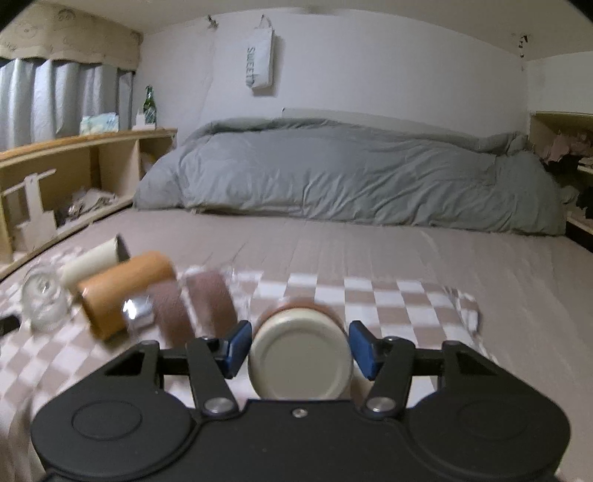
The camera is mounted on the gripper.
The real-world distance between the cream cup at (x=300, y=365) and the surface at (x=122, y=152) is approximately 127.0 centimetres.
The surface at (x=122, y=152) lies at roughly 95.6 centimetres from the camera.
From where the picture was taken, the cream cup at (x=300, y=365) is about 11.3 centimetres away.
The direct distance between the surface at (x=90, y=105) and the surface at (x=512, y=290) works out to 177.0 centimetres.
